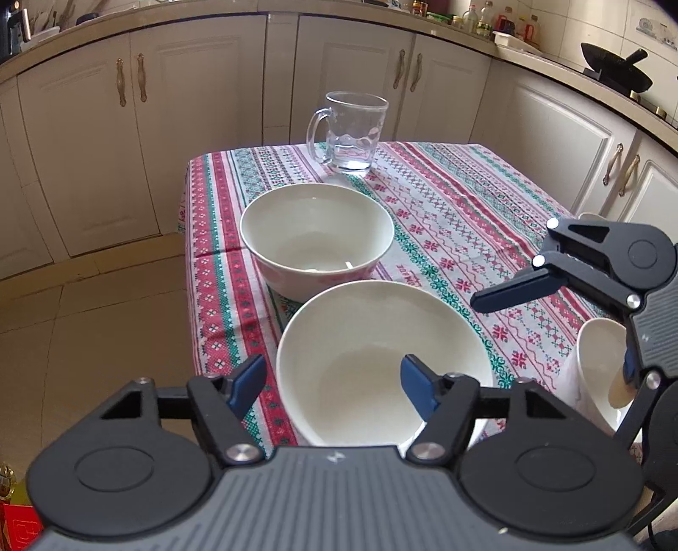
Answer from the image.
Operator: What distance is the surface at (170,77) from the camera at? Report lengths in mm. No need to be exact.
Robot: Somewhere near 608 mm.
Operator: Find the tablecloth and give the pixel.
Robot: (466,212)
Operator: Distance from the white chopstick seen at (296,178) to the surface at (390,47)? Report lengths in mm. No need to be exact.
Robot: This photo doesn't show any white chopstick.
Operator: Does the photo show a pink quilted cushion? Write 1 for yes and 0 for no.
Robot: 0
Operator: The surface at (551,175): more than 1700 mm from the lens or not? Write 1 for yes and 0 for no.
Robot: 0
